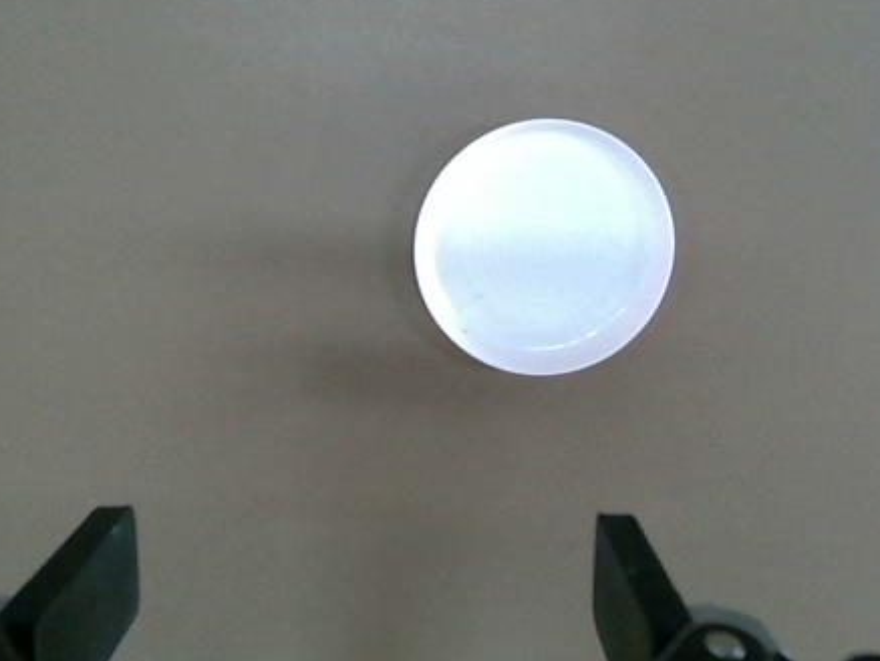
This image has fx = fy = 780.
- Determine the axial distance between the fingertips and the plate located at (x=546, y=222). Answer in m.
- 0.406 m.
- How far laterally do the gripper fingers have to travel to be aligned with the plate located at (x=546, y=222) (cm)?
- Right: 10.3 cm.
